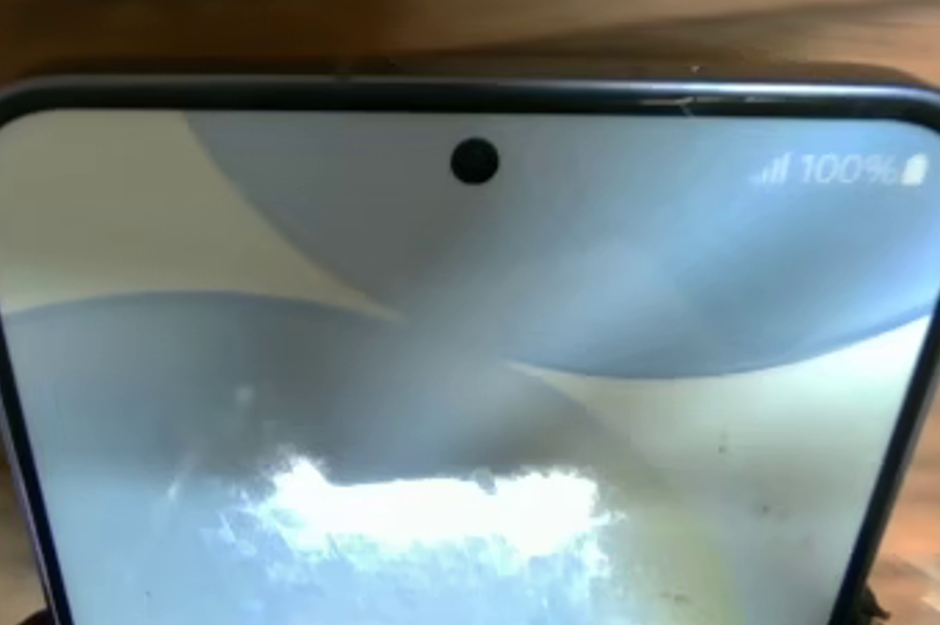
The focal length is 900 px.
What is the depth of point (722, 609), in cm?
8.1
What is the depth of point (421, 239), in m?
0.06
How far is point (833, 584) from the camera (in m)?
0.08
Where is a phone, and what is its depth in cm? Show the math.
Location: (468, 344)
Edge pixels: (9, 456), (908, 456)
Size in the image = 908 - 9 = 899 px
Real size: about 7.3 cm
Distance from the camera = focal length * real size / size in the image = 900 * 7.3 / 899 = 7.3 cm
